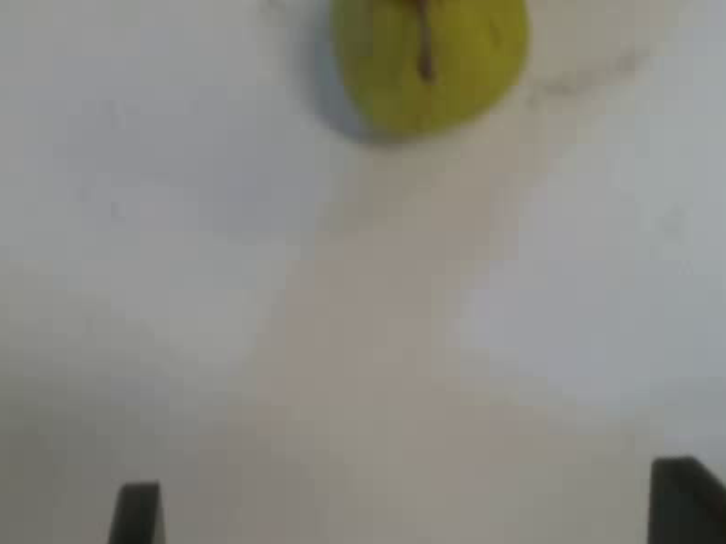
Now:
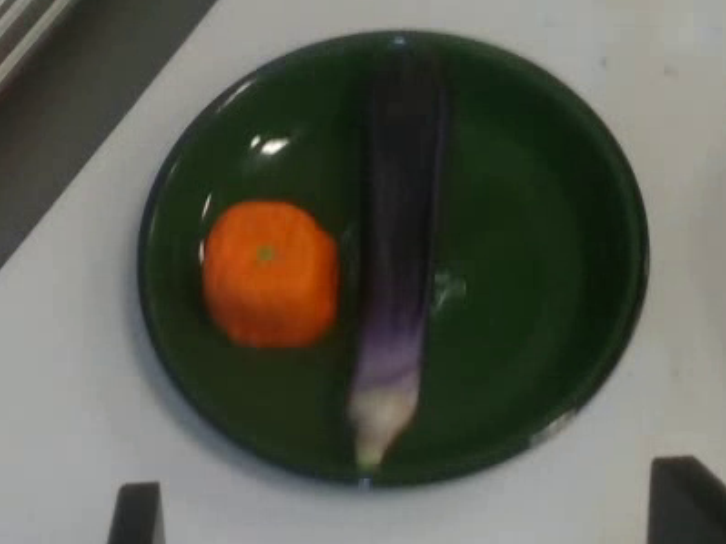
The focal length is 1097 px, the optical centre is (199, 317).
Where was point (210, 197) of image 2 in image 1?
out of view
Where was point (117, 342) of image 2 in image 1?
out of view
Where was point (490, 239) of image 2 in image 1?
out of view
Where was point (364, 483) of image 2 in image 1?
out of view
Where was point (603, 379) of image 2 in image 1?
out of view
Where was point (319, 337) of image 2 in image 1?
out of view
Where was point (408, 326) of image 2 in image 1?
out of view
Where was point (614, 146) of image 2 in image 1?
out of view
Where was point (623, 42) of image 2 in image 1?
out of view
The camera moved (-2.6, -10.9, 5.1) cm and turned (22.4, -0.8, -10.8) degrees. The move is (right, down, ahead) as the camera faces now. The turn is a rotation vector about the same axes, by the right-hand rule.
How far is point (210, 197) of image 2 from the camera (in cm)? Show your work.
Match in image 1: out of view, so can't triangulate
Depth ≈ 54.0 cm
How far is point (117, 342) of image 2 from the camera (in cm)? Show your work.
Match in image 1: out of view, so can't triangulate
Depth ≈ 52.7 cm
